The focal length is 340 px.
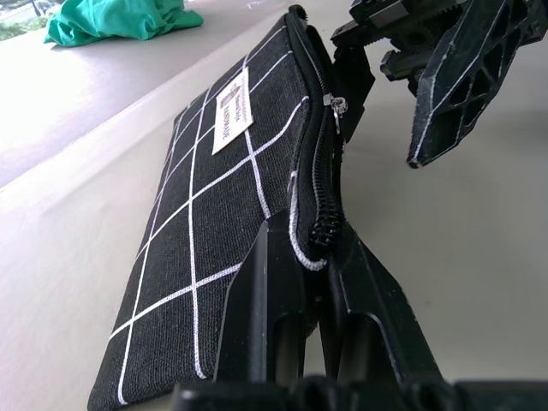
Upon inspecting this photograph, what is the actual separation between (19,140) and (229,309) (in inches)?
10.63

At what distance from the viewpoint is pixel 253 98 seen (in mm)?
160

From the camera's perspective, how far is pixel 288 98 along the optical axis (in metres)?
0.14

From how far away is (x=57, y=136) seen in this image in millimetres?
254

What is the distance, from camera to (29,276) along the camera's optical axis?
15.6 cm

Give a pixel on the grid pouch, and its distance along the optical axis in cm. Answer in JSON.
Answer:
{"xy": [214, 223], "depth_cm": 12.7}

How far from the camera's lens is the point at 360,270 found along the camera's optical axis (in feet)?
0.22

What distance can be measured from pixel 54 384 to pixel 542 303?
0.603 feet

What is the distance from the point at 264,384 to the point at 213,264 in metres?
0.07

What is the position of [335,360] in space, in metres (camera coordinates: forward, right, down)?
(0.067, 0.013, 0.030)

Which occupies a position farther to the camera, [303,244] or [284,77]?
[284,77]

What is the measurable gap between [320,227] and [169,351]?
67 mm

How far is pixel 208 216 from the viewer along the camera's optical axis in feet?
0.43

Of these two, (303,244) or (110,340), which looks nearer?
(303,244)

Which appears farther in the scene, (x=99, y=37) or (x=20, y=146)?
(x=99, y=37)

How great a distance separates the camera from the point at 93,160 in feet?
0.74

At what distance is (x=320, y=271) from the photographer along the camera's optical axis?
0.231 ft

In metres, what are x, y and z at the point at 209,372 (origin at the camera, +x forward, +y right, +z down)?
(0.091, -0.017, 0.045)
